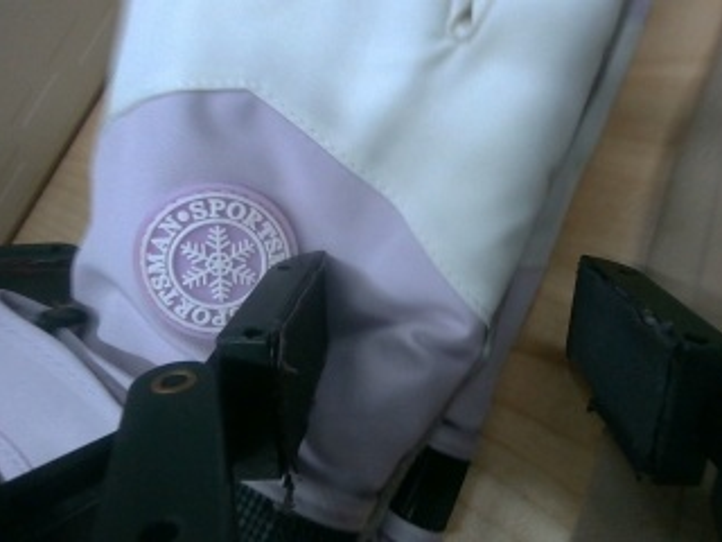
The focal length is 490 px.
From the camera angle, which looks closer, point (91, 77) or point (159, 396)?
point (159, 396)

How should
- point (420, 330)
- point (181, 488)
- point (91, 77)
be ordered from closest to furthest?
point (181, 488), point (420, 330), point (91, 77)

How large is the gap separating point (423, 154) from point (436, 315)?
3.0 cm

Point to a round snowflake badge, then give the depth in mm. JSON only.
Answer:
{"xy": [217, 260], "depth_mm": 101}

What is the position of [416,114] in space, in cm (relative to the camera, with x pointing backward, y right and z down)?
(-9.2, 1.1, -3.0)

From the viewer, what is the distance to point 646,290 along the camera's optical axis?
7.6cm

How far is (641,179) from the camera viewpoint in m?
0.112

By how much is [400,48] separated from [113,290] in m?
0.075

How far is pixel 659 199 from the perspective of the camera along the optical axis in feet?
0.356

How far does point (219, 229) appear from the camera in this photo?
100 mm

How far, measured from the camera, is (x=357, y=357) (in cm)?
9.5

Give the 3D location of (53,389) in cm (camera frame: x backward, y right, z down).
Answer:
(-10.0, -6.0, 2.3)

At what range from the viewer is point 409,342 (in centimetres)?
9.0

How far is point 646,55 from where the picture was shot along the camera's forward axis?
0.120 m

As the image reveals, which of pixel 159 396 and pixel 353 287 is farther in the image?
pixel 353 287

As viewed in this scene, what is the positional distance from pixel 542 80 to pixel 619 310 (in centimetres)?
4.2

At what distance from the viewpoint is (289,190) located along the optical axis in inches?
3.92

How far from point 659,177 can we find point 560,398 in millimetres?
57
